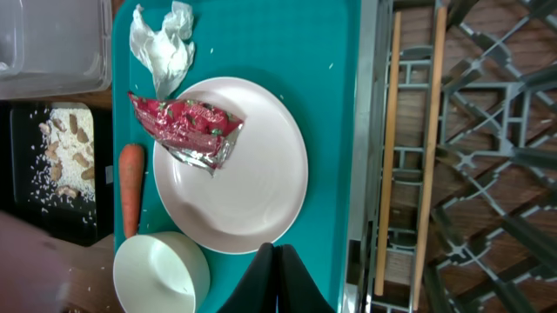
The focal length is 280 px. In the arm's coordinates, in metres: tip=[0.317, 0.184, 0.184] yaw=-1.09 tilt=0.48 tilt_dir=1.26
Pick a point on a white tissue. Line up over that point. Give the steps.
White tissue: pixel (161, 51)
Going straight down, the gripper lands at: (345, 175)
Error right in the picture ≈ -0.196 m
Error up in the picture ≈ 0.128 m
Picture right, in the arm's axes = (cos(yaw), sin(yaw)) = (cos(-1.09), sin(-1.09)) = (0.462, -0.887)
Picture up, in the arm's axes = (-sin(yaw), cos(yaw)) = (0.887, 0.462)
Move = error right × picture right + error up × picture up = -0.196 × (0.462, -0.887) + 0.128 × (0.887, 0.462) = (0.023, 0.233) m
New position = tip + move = (0.317, 0.184) + (0.023, 0.233) = (0.340, 0.417) m
Distance to move = √(0.023² + 0.233²) = 0.234 m
Lined up before moving (within 0.02 m)? 0.234 ≥ 0.02, so no
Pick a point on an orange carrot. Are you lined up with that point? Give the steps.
Orange carrot: pixel (132, 155)
Going straight down, the gripper lands at: (345, 175)
Error right in the picture ≈ -0.252 m
Error up in the picture ≈ 0.012 m
Picture right, in the arm's axes = (cos(yaw), sin(yaw)) = (cos(-1.09), sin(-1.09)) = (0.462, -0.887)
Picture up, in the arm's axes = (-sin(yaw), cos(yaw)) = (0.887, 0.462)
Move = error right × picture right + error up × picture up = -0.252 × (0.462, -0.887) + 0.012 × (0.887, 0.462) = (-0.106, 0.229) m
New position = tip + move = (0.317, 0.184) + (-0.106, 0.229) = (0.211, 0.413) m
Distance to move = √((-0.106)² + 0.229²) = 0.252 m
Lined up (within 0.02 m)? 0.252 ≥ 0.02, so no
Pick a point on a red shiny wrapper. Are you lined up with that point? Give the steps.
Red shiny wrapper: pixel (194, 129)
Going straight down, the gripper lands at: (345, 175)
Error right in the picture ≈ -0.150 m
Error up in the picture ≈ 0.044 m
Picture right, in the arm's axes = (cos(yaw), sin(yaw)) = (cos(-1.09), sin(-1.09)) = (0.462, -0.887)
Picture up, in the arm's axes = (-sin(yaw), cos(yaw)) = (0.887, 0.462)
Move = error right × picture right + error up × picture up = -0.150 × (0.462, -0.887) + 0.044 × (0.887, 0.462) = (-0.030, 0.153) m
New position = tip + move = (0.317, 0.184) + (-0.030, 0.153) = (0.287, 0.337) m
Distance to move = √((-0.030)² + 0.153²) = 0.156 m
Lined up (within 0.02 m)? 0.156 ≥ 0.02, so no
